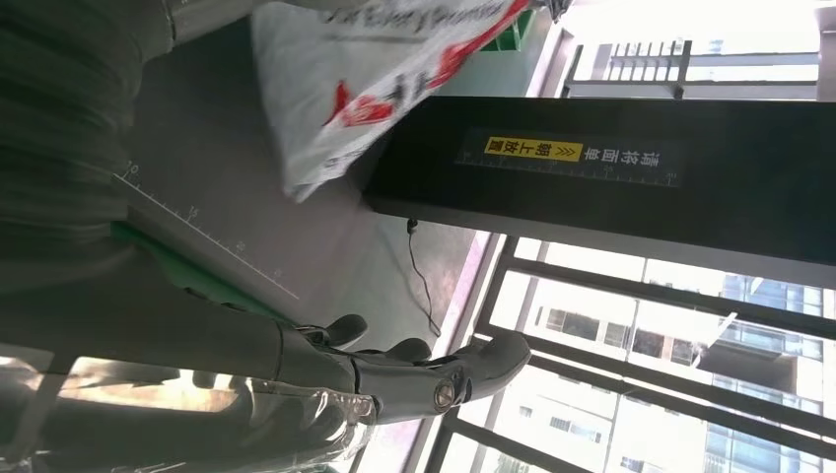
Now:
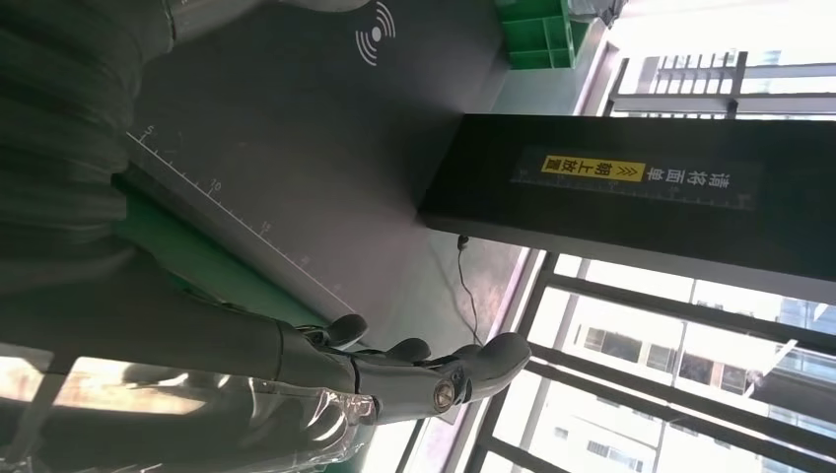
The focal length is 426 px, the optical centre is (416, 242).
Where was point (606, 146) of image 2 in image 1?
[546, 127]
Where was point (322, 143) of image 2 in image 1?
[254, 124]
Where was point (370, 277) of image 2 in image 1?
[314, 263]
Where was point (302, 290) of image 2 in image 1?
[238, 277]
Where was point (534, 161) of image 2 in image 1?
[478, 142]
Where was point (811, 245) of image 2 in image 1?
[730, 219]
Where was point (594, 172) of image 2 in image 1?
[535, 153]
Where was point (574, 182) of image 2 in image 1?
[515, 163]
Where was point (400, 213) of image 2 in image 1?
[344, 196]
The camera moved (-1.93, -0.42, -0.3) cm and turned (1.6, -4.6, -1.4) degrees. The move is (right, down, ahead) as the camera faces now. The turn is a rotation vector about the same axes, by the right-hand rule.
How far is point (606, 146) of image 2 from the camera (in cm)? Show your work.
Same point in image 1: (546, 127)
Lens distortion: small
Corrected for the turn = (546, 127) rotated by (-1.6, 4.6, 1.4) degrees = (586, 140)
Disparity in x = 586 − 606 = -20 px
Pixels from centre = 586 − 416 = 170 px
Depth = (focal length × move right − pixels from centre × move ahead) ÷ disparity = (426 × (-1.93) − 170 × (-0.3)) ÷ (-20) = (-822.18 − (-51)) ÷ (-20) = -771.18 ÷ (-20) = 38.6 cm
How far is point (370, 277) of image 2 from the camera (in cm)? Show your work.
Same point in image 1: (314, 263)
Lens distortion: small
Corrected for the turn = (314, 263) rotated by (-1.6, 4.6, 1.4) degrees = (349, 272)
Disparity in x = 349 − 370 = -21 px
Pixels from centre = 349 − 416 = -67 px
Depth = (focal length × move right − pixels from centre × move ahead) ÷ disparity = (426 × (-1.93) − (-67) × (-0.3)) ÷ (-21) = (-822.18 − 20.1) ÷ (-21) = -842.28 ÷ (-21) = 40.1 cm
